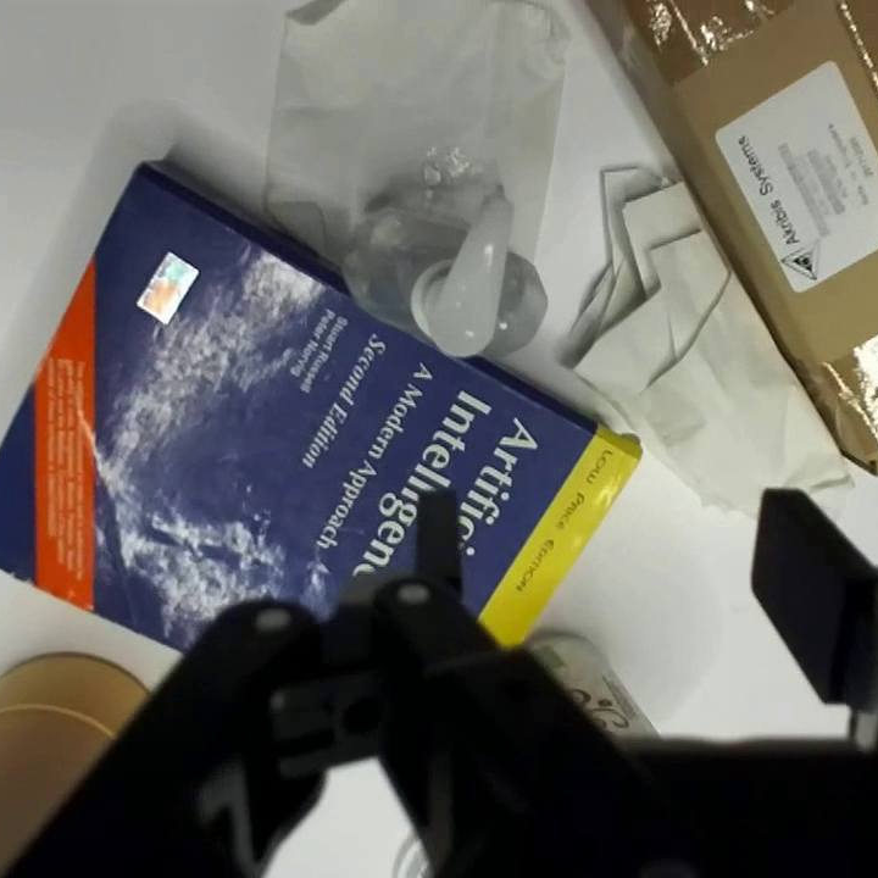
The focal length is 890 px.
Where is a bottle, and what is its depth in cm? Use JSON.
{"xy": [439, 278], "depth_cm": 26.0}
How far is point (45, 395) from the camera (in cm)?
36.5
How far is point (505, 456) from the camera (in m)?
0.390
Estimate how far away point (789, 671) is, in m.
0.473
